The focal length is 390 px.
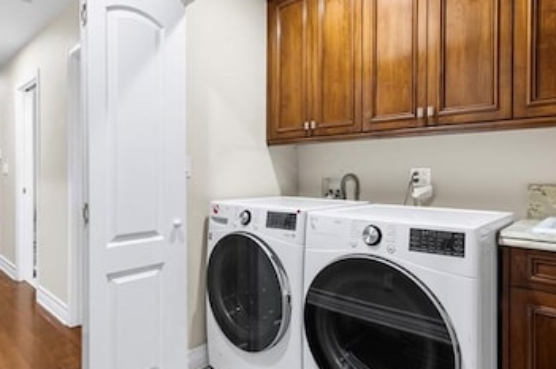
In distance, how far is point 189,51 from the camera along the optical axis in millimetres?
2155

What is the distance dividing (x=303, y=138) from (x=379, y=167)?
50cm

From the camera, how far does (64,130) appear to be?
118 inches

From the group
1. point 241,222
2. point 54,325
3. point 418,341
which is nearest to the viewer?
point 418,341

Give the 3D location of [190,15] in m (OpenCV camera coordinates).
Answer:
(-0.50, -0.97, 2.18)

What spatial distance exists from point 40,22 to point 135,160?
2563mm

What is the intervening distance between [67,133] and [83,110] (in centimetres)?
162

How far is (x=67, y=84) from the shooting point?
2868 millimetres

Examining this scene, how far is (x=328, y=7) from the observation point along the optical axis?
229 centimetres

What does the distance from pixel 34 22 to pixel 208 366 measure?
10.4ft

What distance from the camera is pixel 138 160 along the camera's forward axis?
5.46 ft

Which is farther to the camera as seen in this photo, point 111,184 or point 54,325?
point 54,325

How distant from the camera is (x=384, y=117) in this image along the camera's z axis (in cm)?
207

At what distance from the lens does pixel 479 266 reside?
1292 millimetres

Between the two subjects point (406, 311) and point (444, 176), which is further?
point (444, 176)

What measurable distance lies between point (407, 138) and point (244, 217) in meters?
1.07

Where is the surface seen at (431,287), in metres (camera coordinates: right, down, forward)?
(0.51, 0.34, 1.35)

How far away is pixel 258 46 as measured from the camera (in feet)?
8.39

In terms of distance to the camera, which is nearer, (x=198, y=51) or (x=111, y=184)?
(x=111, y=184)

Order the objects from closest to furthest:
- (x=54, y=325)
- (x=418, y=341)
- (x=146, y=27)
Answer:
(x=418, y=341) → (x=146, y=27) → (x=54, y=325)

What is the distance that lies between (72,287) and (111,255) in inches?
66.0

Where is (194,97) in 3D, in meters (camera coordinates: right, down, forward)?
(-0.48, -0.50, 2.18)

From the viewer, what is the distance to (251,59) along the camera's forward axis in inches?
98.6
